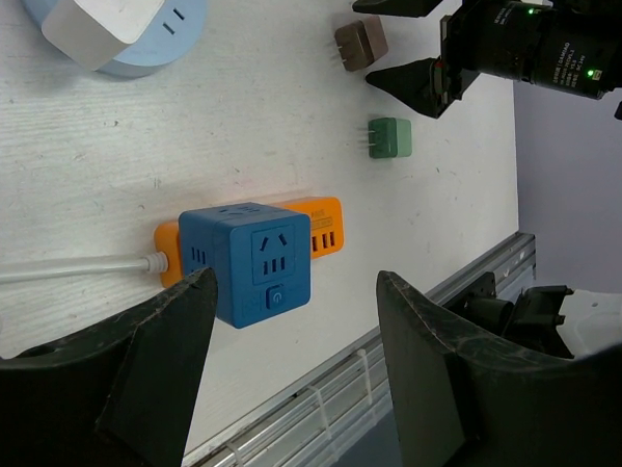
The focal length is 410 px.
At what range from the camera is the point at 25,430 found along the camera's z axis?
5.6 centimetres

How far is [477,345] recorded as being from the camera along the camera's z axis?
0.08m

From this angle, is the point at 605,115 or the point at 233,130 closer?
the point at 233,130

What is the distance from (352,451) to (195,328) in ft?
1.31

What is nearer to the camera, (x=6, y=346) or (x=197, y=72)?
(x=6, y=346)

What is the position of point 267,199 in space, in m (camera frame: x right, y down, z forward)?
(-0.037, -0.029, 0.347)

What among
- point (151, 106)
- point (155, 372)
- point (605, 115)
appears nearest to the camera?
point (155, 372)

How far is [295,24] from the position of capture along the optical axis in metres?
0.36

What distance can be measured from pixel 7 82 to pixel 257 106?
168 millimetres

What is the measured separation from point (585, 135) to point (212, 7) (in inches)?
25.95

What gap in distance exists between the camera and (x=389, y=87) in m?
0.41

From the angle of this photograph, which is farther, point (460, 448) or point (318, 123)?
point (318, 123)

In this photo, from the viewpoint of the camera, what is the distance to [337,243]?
365mm

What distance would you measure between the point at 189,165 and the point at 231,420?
209mm

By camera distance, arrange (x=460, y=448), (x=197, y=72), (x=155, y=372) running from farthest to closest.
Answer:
(x=197, y=72) → (x=155, y=372) → (x=460, y=448)

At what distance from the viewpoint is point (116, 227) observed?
0.26m

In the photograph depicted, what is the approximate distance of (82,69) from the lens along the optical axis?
9.59 inches

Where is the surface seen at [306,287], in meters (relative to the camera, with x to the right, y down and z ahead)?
(-0.003, 0.034, 0.259)

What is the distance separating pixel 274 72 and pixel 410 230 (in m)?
0.26

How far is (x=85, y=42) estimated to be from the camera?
0.19m

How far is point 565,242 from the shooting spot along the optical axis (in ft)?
2.47

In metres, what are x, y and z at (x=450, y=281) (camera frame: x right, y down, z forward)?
(0.199, 0.068, 0.581)

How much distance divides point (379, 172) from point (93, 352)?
404mm
